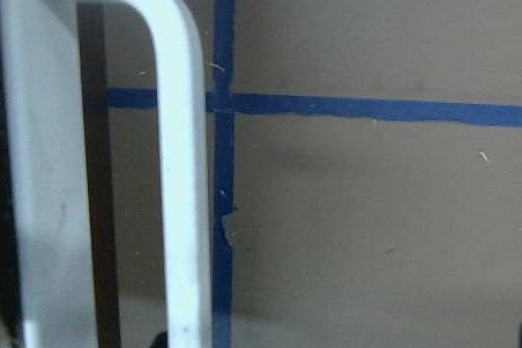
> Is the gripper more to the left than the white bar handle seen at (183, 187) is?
Nope.
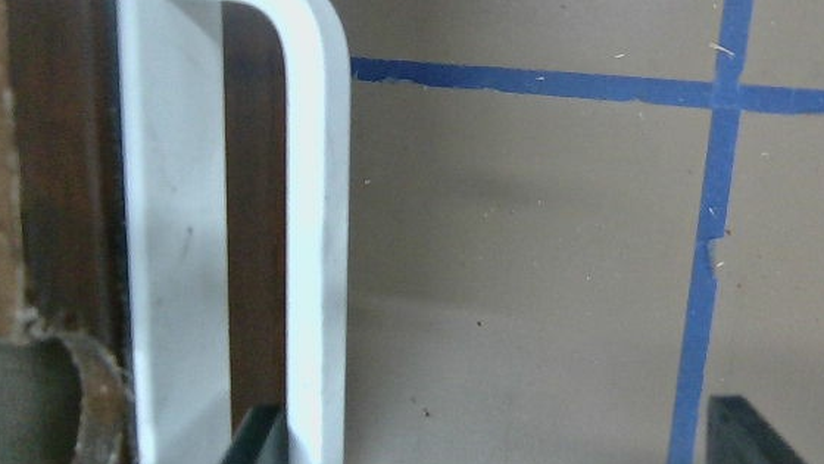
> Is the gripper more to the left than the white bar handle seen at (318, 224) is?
Nope.
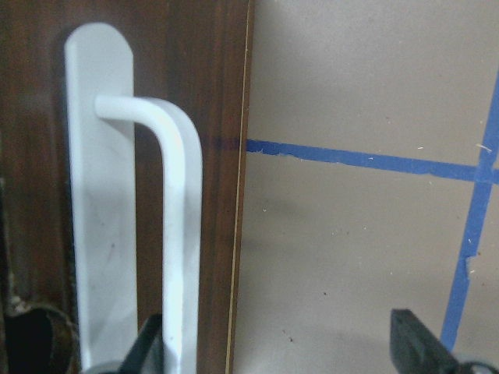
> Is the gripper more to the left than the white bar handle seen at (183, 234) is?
Nope.
